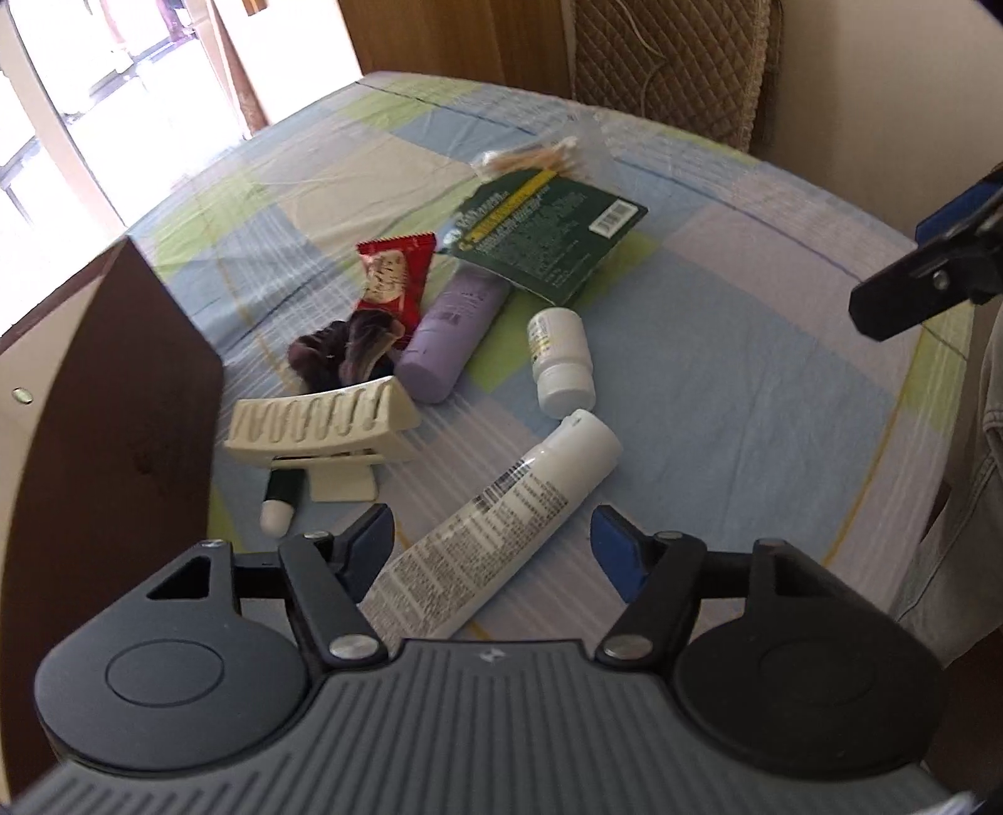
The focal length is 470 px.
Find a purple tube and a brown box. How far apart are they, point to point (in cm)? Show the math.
Purple tube: at (451, 329), depth ≈ 22.7 cm
Brown box: at (110, 380), depth ≈ 16.5 cm
Difference in the image plane ≈ 16.1 cm
Depth difference = 22.7 - 16.5 = 6.2 cm
Total distance = sqrt(difference in the image plane^2 + depth difference^2) = sqrt(16.1^2 + 6.2^2) = 17.3 cm
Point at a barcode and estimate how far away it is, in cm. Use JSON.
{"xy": [618, 213], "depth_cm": 24.4}
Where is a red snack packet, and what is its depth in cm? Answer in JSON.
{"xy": [395, 264], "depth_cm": 25.8}
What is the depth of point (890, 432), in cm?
17.3
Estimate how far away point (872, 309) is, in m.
0.106
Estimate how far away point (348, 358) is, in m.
0.212
